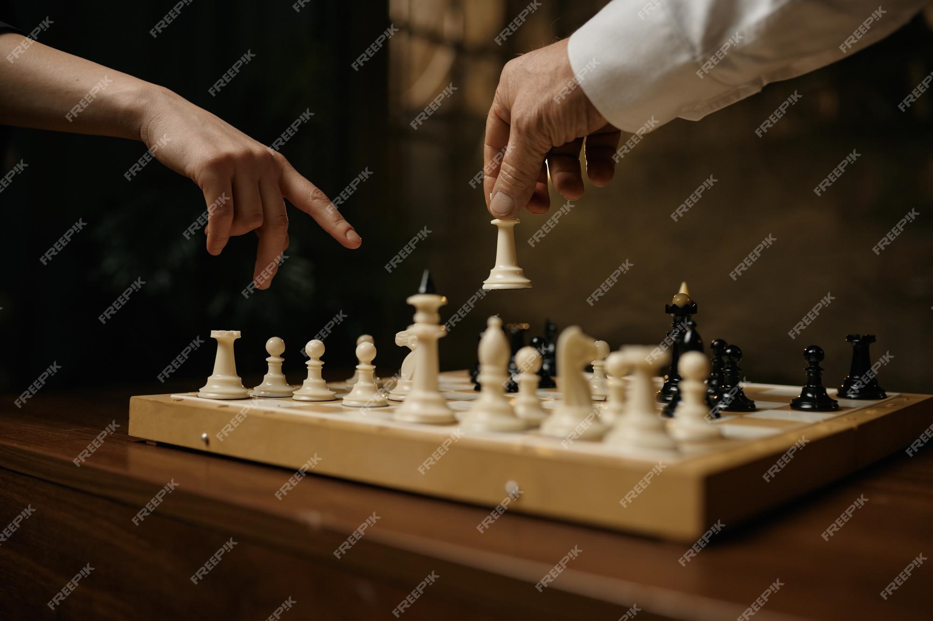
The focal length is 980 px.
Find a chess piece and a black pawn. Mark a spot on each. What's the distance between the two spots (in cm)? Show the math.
Chess piece: at (425, 359), depth ≈ 63.8 cm
Black pawn: at (814, 385), depth ≈ 72.2 cm
Gap in the image plane ≈ 28.5 cm
Depth gap = 72.2 − 63.8 = 8.4 cm
Straight-line distance = √(gap in the image plane² + depth gap²) = √(28.5² + 8.4²) = 29.7 cm
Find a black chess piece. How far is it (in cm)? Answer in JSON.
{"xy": [676, 339], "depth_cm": 74.0}
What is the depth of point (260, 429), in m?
0.646
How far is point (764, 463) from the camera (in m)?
0.537
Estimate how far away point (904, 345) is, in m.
0.985
